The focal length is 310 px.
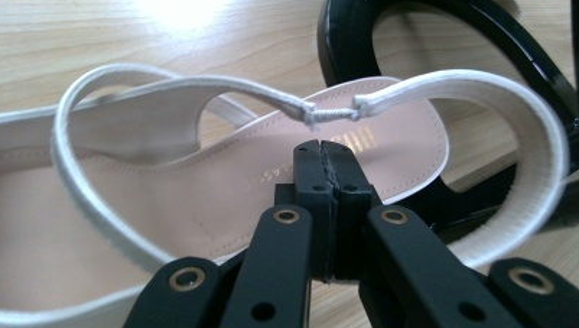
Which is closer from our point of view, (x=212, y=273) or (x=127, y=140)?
(x=212, y=273)

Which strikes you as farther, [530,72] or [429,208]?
[530,72]

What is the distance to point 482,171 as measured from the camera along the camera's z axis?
8.94 inches

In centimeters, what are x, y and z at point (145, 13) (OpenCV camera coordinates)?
(-8.5, -8.8, 18.3)

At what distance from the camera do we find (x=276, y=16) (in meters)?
0.220

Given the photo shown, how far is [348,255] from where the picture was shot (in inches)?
3.39

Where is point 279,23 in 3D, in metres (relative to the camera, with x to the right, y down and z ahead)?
(-0.007, -0.098, 0.219)

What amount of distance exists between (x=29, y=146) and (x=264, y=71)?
125mm

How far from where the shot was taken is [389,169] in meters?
0.138

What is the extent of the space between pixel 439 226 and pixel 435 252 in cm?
13.3

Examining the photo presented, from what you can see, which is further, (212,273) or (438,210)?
(438,210)

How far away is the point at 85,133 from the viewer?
0.130 meters

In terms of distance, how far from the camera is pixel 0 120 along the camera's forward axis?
110mm

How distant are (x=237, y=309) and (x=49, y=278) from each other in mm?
111

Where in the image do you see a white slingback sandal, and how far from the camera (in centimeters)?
(198, 192), 14.5 centimeters

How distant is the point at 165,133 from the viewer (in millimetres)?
146

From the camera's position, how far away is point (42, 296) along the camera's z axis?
4.58 inches

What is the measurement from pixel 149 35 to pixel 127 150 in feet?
0.250
